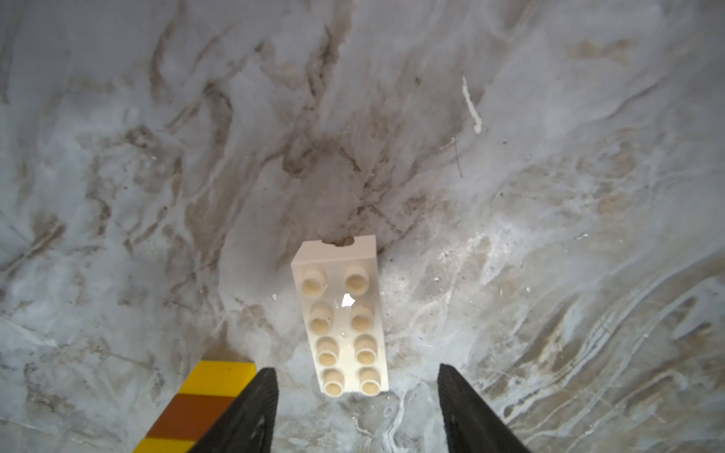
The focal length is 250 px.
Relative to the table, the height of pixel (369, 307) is 19 millimetres.
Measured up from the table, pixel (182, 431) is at 35 millimetres.
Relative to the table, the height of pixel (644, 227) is 0 millimetres.
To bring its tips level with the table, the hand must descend 32 millimetres.
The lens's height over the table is 100 millimetres.
